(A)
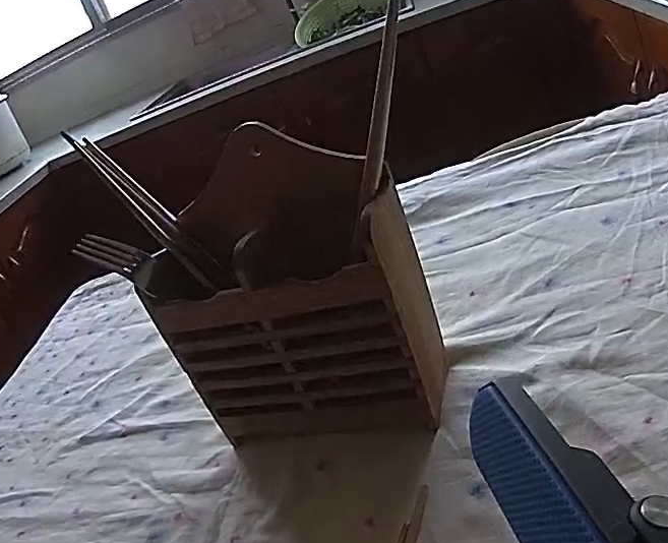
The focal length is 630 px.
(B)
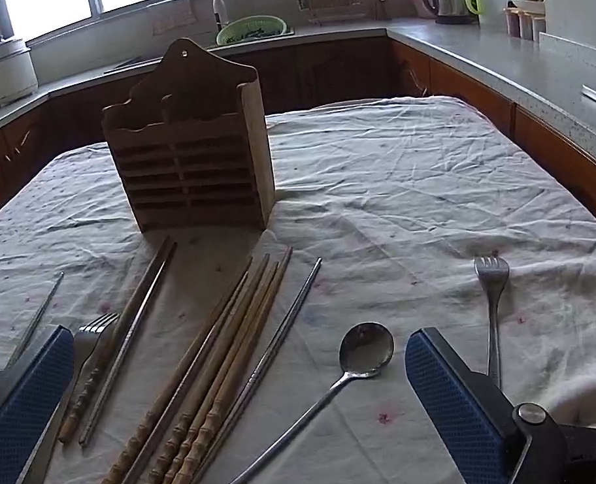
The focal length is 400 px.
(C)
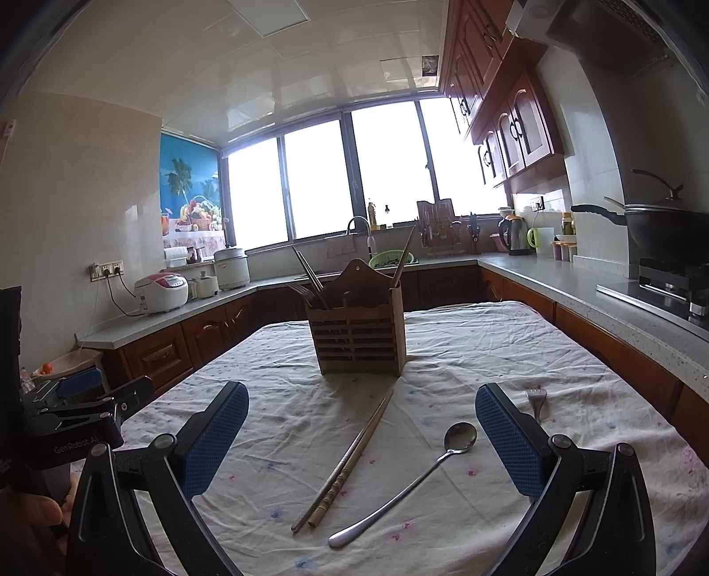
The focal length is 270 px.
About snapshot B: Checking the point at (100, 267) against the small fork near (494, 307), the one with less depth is the small fork near (494, 307).
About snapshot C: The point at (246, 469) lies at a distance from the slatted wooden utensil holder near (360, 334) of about 25.9 centimetres.
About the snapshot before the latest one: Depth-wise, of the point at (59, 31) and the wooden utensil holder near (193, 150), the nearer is the wooden utensil holder near (193, 150).
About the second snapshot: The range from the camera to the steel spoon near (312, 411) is 21.9 centimetres.
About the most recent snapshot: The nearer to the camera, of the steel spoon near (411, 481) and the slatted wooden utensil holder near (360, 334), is the steel spoon.
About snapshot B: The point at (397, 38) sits 118.7 centimetres from the camera.
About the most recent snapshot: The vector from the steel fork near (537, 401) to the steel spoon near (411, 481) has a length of 17.6 centimetres.
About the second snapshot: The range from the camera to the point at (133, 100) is 38.4 centimetres.
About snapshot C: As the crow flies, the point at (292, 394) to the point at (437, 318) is 41.4 centimetres.
